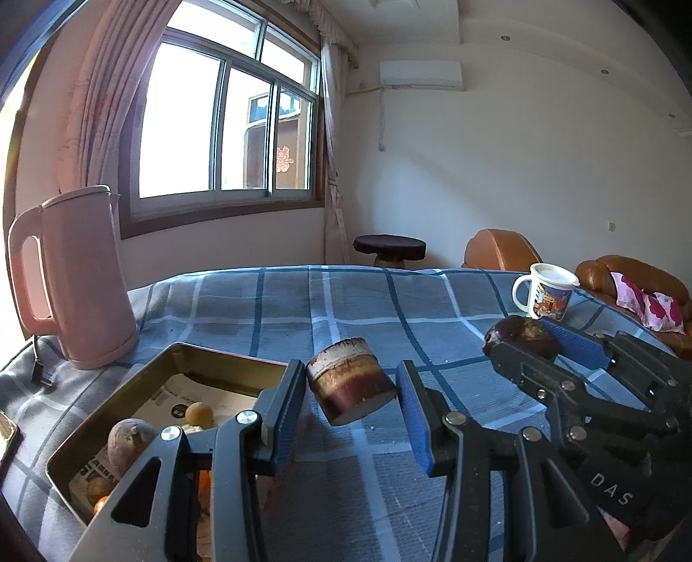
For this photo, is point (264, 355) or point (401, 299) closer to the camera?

Point (264, 355).

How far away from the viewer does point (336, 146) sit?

Around 84.8 inches.

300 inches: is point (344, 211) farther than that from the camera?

Nope.

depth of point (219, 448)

Around 2.4 inches.

